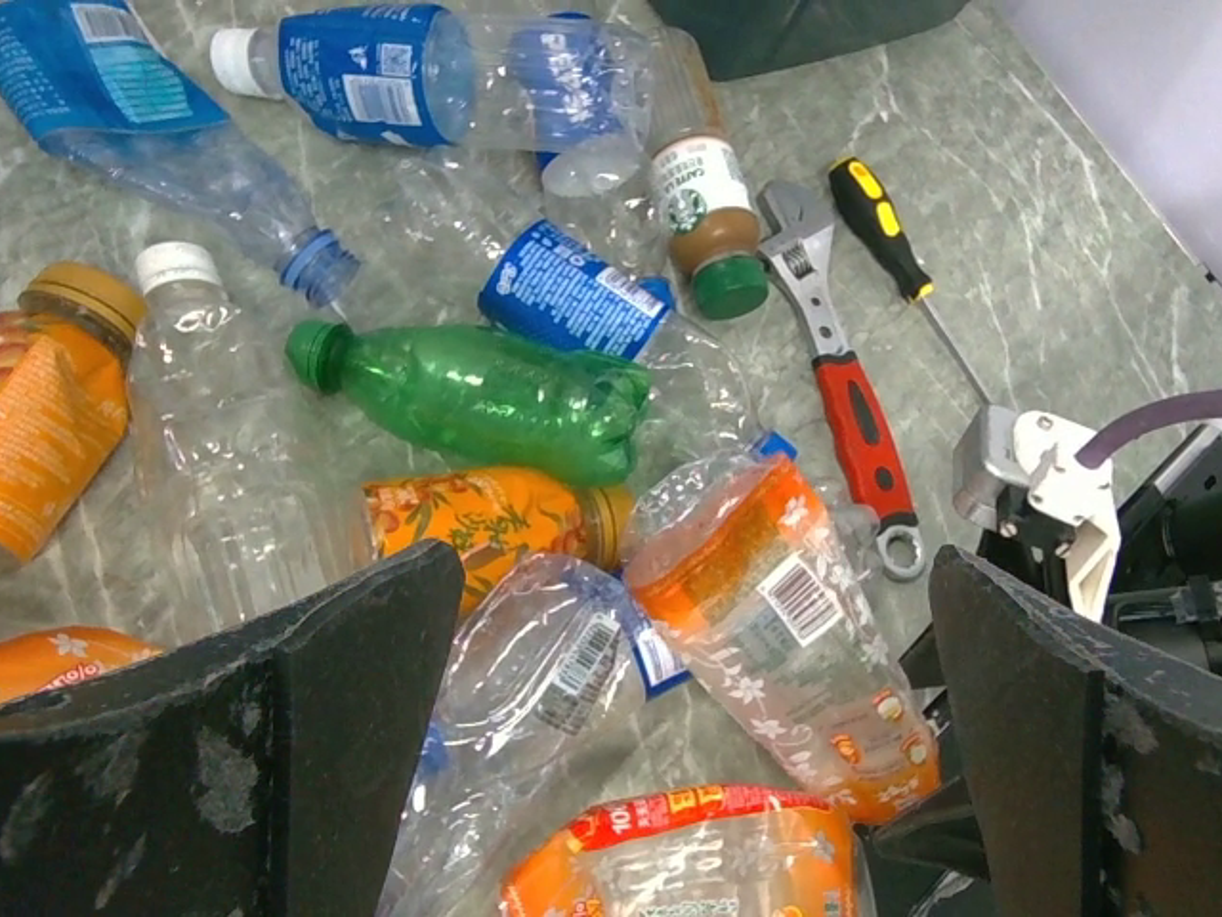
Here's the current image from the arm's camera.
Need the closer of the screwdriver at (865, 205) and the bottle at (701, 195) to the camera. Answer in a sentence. Of the two, the screwdriver at (865, 205) and the bottle at (701, 195), the one nearest the camera is the bottle.
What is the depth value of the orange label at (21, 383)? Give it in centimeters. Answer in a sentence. The estimated depth of the orange label at (21, 383) from the camera is 28.8 cm.
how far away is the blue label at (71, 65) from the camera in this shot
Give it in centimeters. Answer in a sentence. Relative to the camera, the blue label at (71, 65) sits at a depth of 35.0 cm.
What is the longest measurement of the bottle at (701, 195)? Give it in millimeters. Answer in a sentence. At its longest, the bottle at (701, 195) measures roughly 155 mm.
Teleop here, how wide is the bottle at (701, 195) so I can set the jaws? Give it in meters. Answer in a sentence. The physical width of the bottle at (701, 195) comes out to 0.048 m.
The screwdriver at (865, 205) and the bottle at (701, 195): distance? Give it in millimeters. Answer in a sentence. The screwdriver at (865, 205) and the bottle at (701, 195) are 128 mm apart.
